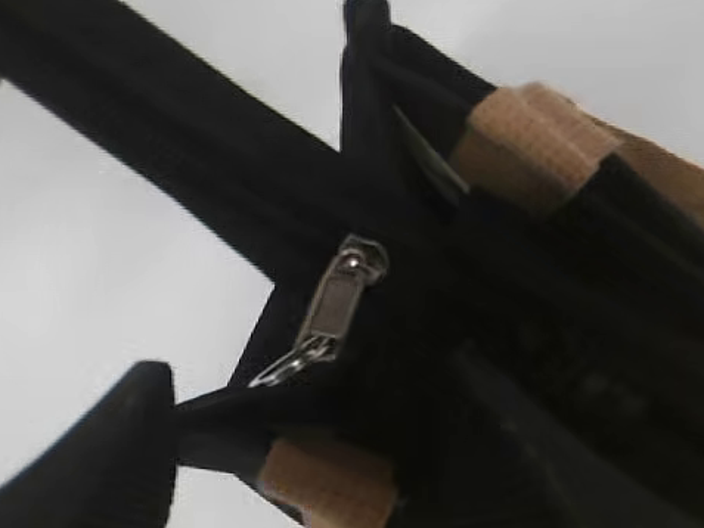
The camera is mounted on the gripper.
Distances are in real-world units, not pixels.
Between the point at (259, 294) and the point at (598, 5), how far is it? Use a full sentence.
The 3D distance between the point at (598, 5) and the point at (259, 294) comes to 197 mm.
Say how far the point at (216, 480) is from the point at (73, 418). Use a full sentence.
The distance of the point at (216, 480) from the point at (73, 418) is about 73 mm.
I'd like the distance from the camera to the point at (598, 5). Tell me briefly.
The point at (598, 5) sits 328 mm from the camera.
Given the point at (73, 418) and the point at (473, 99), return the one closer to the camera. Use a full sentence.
Between the point at (473, 99) and the point at (73, 418), the nearer to the camera turns out to be the point at (473, 99).
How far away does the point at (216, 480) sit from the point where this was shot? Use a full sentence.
The point at (216, 480) appears at a camera distance of 318 mm.
